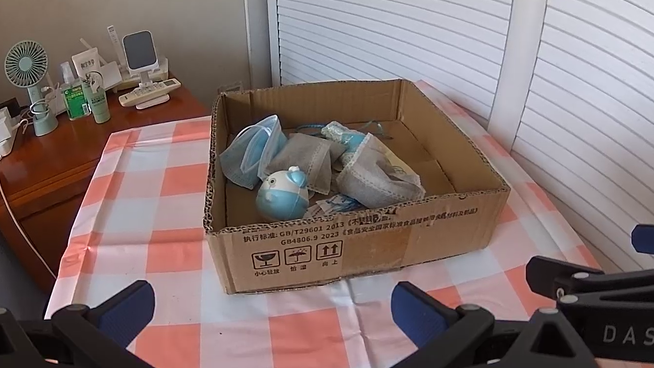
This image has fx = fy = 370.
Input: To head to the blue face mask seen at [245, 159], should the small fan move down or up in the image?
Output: Down
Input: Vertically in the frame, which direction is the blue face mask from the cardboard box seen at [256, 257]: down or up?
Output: Up
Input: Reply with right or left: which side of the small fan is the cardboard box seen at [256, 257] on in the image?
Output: Right
